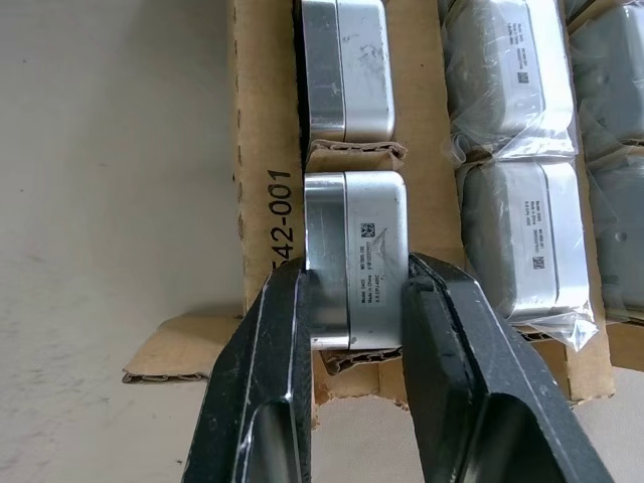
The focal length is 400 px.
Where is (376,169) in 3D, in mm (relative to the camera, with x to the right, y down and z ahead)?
(15, -18, 102)

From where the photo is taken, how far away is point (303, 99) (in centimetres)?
10.3

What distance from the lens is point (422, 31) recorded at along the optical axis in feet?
0.39

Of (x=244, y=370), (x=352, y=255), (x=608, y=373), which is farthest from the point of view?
(x=608, y=373)

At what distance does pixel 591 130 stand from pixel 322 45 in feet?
0.29

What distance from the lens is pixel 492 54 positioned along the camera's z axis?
10.5 cm

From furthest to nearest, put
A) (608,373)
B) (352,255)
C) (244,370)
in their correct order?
(608,373) → (352,255) → (244,370)

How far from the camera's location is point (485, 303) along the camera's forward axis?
71 mm

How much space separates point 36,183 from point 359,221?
11.0 cm

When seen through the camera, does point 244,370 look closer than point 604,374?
Yes

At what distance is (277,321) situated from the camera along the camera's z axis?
0.07m

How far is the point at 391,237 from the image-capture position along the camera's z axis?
3.49 inches

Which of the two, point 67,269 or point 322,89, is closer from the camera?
point 322,89

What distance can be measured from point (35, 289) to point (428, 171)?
12.8cm

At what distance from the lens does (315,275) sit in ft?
0.29

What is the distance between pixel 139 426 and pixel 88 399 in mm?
18

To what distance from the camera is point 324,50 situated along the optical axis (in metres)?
0.10

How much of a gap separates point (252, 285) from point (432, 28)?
92 mm

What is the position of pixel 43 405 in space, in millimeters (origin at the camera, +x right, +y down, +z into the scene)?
(-85, 51, 121)

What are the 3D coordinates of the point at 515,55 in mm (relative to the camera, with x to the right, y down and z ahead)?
(52, -48, 103)

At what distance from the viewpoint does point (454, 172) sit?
0.377 feet

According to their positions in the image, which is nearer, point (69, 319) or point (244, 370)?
point (244, 370)

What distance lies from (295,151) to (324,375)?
0.06 metres
